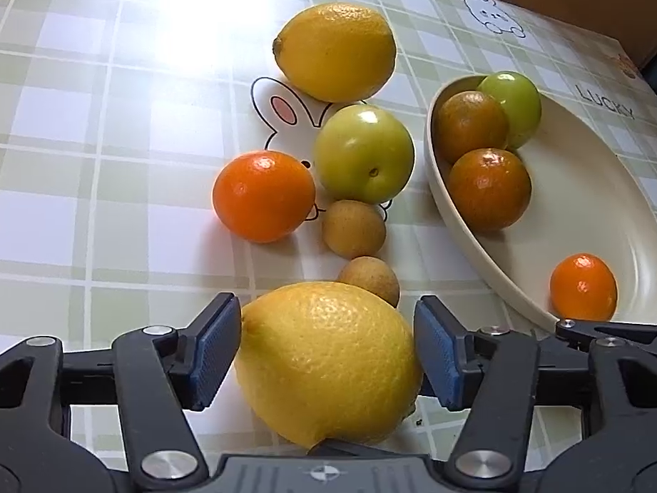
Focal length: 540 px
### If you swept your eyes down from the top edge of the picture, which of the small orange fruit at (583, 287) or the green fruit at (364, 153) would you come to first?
the green fruit

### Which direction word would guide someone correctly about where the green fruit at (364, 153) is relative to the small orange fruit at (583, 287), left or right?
left

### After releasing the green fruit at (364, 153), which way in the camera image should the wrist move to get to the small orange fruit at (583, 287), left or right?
right

